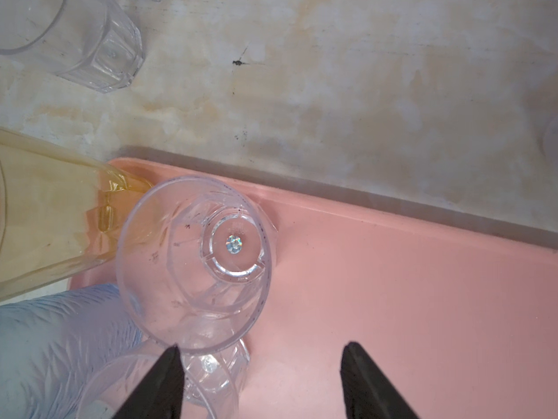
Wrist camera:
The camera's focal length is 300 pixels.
Where along the depth axis is the spot at pixel [432, 373], counting from the camera? 217 millimeters
Where along the depth axis is the spot at pixel [335, 361], counting from the camera? 227 millimeters
Where along the depth axis is the spot at pixel [506, 142], counting from the camera? 213 millimeters
Where along the depth axis is the spot at pixel [460, 264], counting from the camera? 214 millimeters
Where along the depth axis is the spot at pixel [456, 42], counting from the camera? 217 millimeters
Where along the depth axis is the spot at pixel [44, 255], counting from the camera? 135 millimeters
